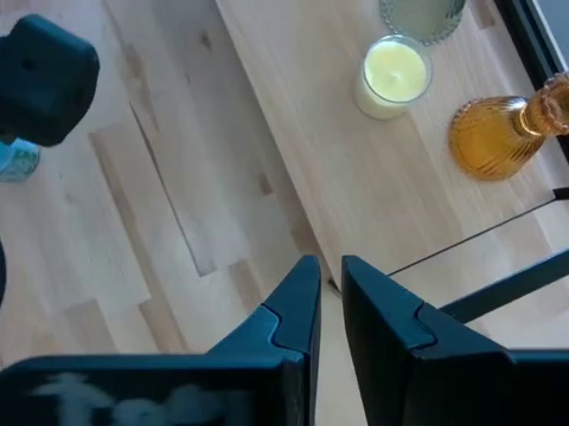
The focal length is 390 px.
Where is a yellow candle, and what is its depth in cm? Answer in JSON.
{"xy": [394, 76], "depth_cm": 27.6}
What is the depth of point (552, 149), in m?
0.368
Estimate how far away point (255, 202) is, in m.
0.343
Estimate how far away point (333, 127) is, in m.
0.306
